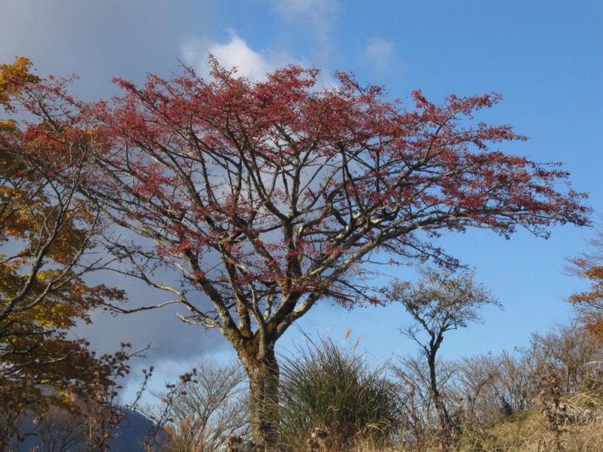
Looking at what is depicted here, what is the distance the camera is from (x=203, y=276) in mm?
12133

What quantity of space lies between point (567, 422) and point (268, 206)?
7381 mm

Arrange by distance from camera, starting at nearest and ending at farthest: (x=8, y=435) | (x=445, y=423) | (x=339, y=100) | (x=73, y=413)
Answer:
(x=8, y=435), (x=445, y=423), (x=339, y=100), (x=73, y=413)

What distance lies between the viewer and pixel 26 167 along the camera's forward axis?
1570cm

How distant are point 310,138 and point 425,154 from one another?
2.25m

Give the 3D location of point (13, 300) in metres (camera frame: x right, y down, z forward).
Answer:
(-5.00, 1.29, 10.43)

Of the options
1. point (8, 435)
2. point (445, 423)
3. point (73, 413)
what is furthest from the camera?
point (73, 413)

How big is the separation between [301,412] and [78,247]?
426 inches

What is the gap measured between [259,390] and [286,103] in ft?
17.4

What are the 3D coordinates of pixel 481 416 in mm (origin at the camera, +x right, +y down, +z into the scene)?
(6295, 6664, 21016)

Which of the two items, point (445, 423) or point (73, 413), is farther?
point (73, 413)

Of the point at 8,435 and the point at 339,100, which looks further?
the point at 339,100

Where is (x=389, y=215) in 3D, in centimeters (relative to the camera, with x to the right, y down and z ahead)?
(179, -22, 1220)

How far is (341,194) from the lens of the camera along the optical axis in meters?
13.1

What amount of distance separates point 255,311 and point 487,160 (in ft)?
17.9

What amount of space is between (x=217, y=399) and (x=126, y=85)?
8904 mm

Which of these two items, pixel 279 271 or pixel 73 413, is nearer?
pixel 279 271

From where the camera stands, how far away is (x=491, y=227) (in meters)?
12.2

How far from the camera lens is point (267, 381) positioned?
34.3 feet

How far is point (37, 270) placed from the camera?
994 cm

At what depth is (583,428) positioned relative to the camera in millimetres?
6898

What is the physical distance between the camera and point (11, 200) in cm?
1527

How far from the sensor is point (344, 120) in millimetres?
11203
